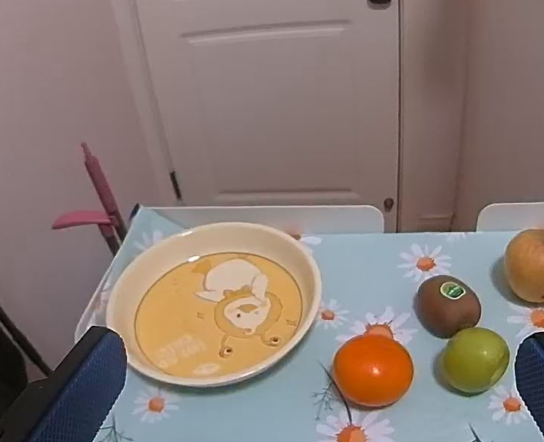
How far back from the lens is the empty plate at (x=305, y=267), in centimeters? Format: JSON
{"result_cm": 43.1}
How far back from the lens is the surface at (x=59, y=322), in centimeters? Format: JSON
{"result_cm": 102.3}
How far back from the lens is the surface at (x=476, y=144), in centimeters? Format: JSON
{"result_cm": 113.2}
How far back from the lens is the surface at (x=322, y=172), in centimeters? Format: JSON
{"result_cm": 147.5}
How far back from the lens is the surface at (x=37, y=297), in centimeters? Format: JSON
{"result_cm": 94.3}
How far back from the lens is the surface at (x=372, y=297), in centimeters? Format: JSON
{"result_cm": 42.6}
